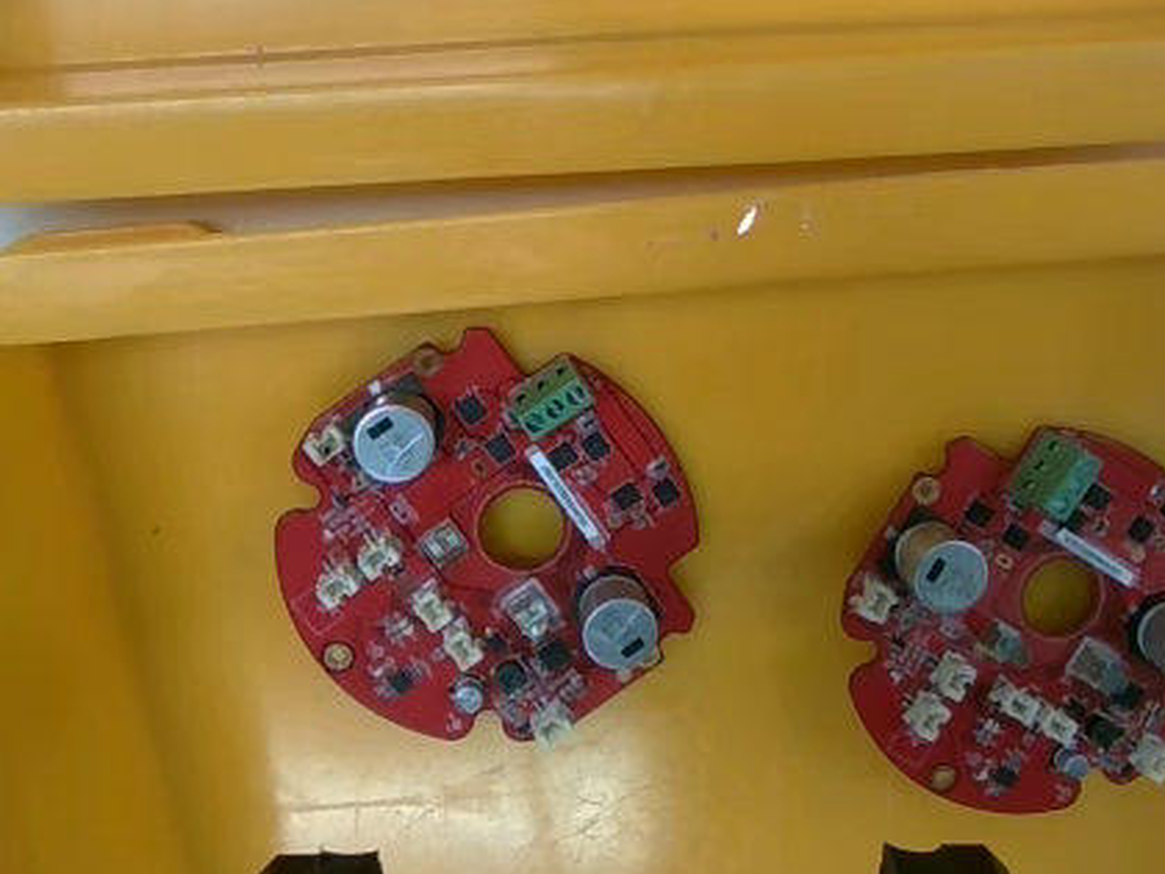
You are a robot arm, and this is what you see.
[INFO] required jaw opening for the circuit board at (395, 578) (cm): 9
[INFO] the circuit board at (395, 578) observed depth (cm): 24
